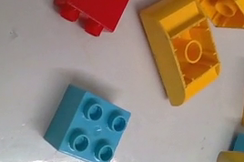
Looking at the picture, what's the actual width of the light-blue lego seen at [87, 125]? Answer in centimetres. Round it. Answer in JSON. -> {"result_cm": 4}
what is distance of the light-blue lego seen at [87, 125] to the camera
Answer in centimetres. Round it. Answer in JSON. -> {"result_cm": 18}
